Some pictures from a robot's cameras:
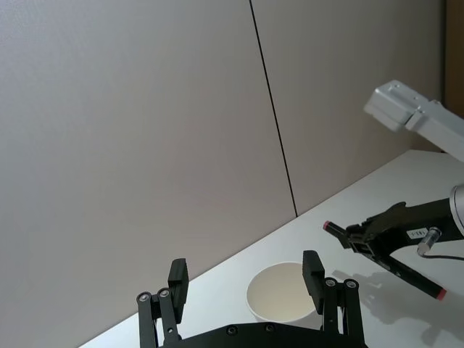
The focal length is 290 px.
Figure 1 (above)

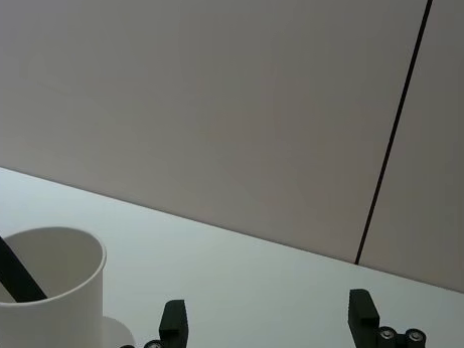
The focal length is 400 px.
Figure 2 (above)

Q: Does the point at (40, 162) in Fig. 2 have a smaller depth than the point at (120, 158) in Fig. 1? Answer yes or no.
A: No
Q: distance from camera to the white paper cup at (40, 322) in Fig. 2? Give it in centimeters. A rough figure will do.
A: 26 centimetres
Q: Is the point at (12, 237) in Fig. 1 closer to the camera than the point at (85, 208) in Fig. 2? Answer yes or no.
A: Yes
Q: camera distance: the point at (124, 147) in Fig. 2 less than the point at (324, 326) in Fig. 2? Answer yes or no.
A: No
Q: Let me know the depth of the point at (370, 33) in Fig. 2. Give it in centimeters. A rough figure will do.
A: 37 centimetres
